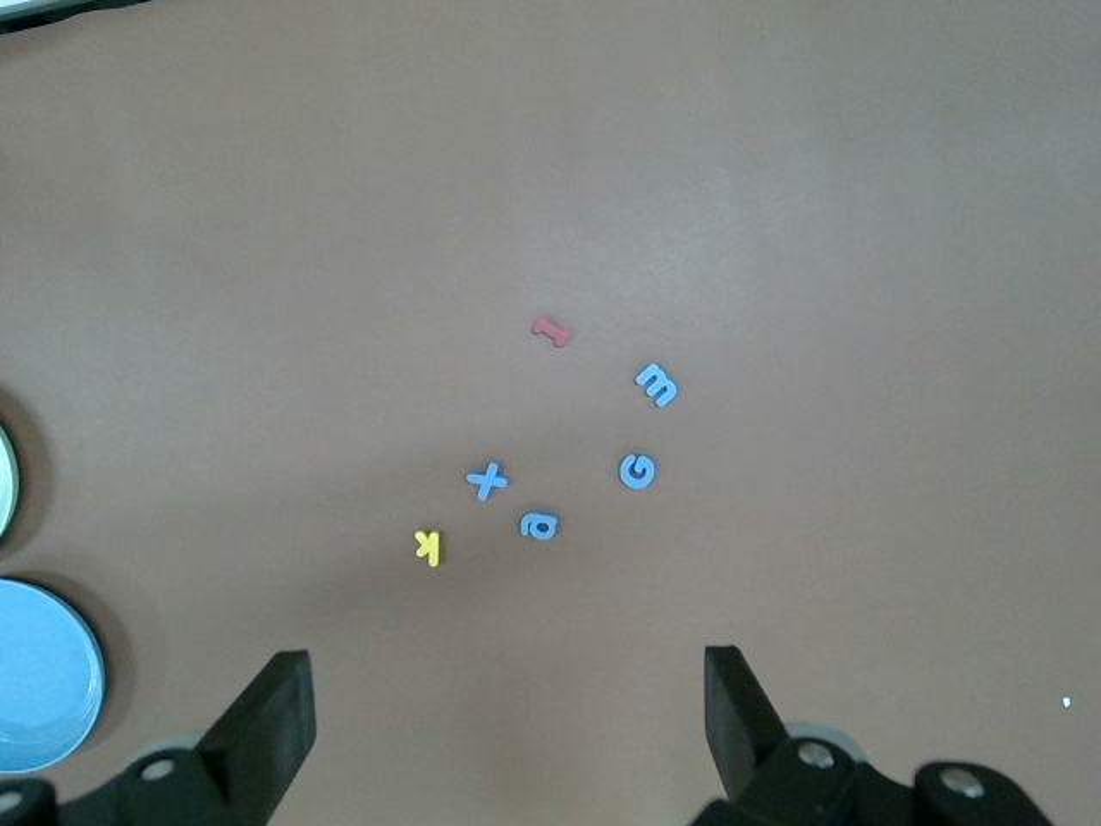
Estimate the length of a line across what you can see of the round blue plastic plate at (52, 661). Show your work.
Actual size ≈ 16.8 cm
Opposite edges: (52, 594), (52, 763)
Apparent size = 763 - 594 = 169 px
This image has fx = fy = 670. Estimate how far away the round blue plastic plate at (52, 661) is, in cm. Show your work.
Depth = focal length · actual size / apparent size = 670 · 16.8 / 169 = 66.6 cm
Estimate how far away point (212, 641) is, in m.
0.660
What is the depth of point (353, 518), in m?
0.641
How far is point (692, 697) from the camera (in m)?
0.647
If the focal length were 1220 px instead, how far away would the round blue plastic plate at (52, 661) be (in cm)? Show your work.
Depth = focal length · actual size / apparent size = 1220 · 16.8 / 169 = 121.3 cm
